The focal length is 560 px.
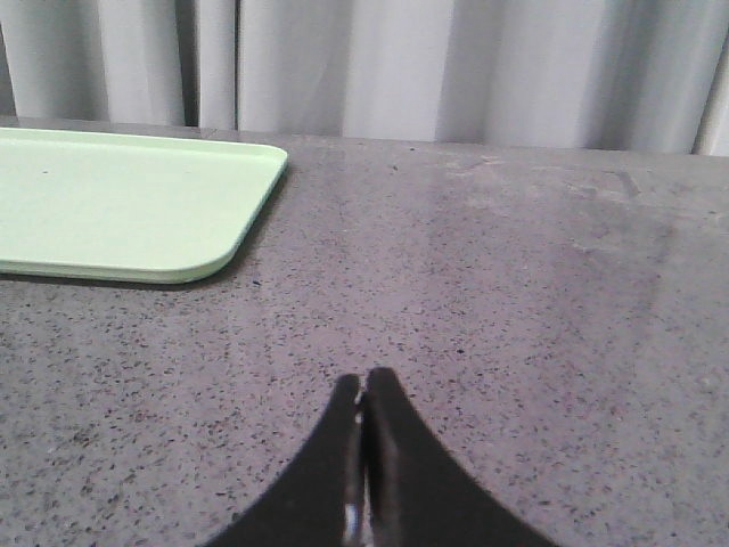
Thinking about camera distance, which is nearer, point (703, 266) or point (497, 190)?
point (703, 266)

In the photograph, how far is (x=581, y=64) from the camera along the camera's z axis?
0.596 m

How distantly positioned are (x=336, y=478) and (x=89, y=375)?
0.675ft

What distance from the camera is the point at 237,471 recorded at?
0.659 ft

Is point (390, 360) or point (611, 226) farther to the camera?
point (611, 226)

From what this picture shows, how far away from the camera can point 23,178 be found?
1.479 ft

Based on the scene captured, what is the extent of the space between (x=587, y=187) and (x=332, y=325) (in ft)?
1.090

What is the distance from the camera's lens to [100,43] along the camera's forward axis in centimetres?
60.3

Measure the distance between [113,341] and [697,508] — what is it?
0.821 feet

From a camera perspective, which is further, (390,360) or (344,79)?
(344,79)

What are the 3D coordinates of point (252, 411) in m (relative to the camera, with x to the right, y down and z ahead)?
(-0.044, 0.061, 0.228)

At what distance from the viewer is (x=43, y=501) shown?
0.611 ft

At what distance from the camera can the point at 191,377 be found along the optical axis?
0.247 metres

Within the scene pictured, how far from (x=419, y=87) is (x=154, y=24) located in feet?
0.938

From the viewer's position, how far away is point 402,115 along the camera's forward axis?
62.8 centimetres

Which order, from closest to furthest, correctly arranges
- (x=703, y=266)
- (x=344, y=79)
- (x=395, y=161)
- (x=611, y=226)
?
(x=703, y=266) < (x=611, y=226) < (x=395, y=161) < (x=344, y=79)

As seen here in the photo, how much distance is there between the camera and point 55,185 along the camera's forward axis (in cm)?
44.3

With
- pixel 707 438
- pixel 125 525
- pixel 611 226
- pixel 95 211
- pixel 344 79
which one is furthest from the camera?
pixel 344 79

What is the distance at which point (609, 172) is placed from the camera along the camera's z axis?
1.836 feet

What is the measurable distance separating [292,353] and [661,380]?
171 millimetres

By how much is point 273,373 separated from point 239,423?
3.3 centimetres

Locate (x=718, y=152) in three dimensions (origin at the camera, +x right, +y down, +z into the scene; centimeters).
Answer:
(39.3, -11.9, 62.3)

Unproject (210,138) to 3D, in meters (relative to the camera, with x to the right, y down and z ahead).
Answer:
(-0.163, -0.131, 0.607)
